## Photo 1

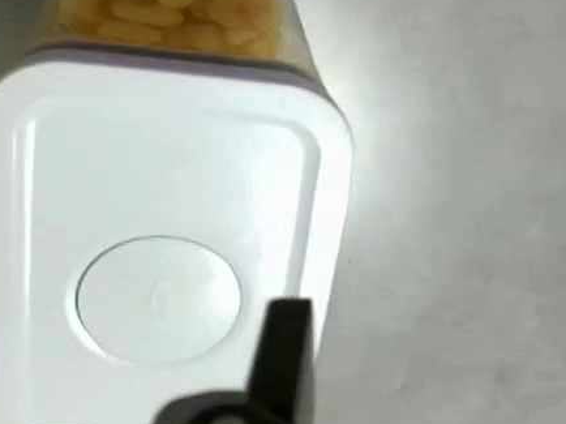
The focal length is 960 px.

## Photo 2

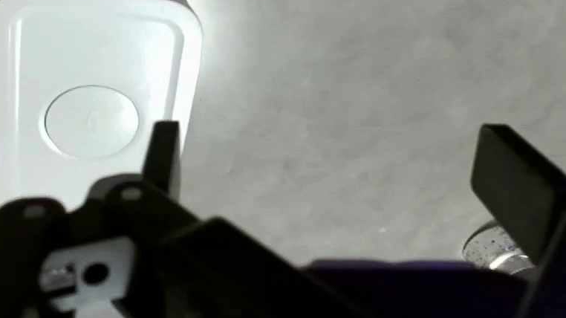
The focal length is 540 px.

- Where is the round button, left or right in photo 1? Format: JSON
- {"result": "left"}
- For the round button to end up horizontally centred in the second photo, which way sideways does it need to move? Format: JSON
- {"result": "right"}
